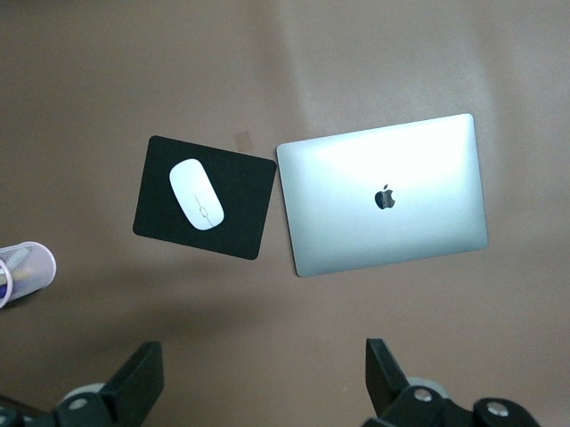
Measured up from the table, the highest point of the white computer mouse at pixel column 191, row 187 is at 0.026 metres.
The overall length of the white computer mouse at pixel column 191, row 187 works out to 0.110 metres.
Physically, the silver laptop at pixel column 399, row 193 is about 0.301 metres in length.
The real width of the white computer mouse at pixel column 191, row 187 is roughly 0.056 metres.
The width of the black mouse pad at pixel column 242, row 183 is 0.204 metres.
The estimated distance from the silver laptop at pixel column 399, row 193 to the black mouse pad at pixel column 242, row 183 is 0.243 metres.
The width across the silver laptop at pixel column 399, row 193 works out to 0.210 metres.
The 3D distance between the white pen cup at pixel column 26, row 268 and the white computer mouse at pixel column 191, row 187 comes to 0.275 metres.
